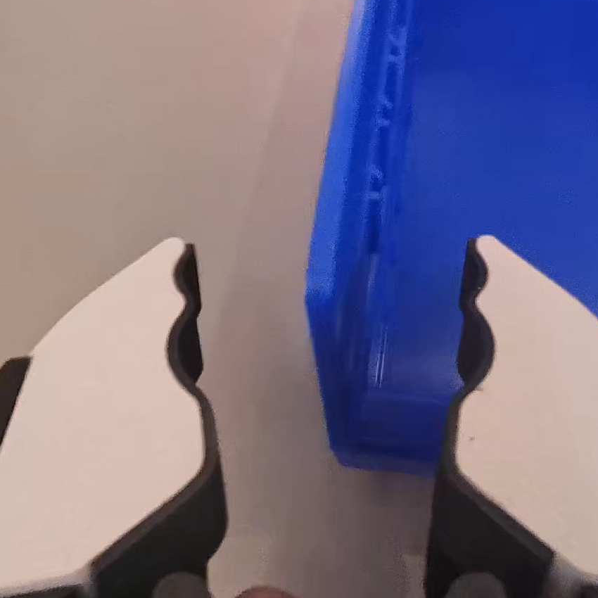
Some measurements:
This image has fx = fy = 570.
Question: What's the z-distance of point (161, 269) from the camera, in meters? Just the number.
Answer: 0.113

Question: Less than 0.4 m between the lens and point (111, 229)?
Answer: yes

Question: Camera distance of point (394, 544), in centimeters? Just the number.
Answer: 16.9

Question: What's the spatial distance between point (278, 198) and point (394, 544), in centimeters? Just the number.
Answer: 13.3

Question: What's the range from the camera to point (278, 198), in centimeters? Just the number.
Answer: 22.8

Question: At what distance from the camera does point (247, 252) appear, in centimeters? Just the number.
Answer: 21.8

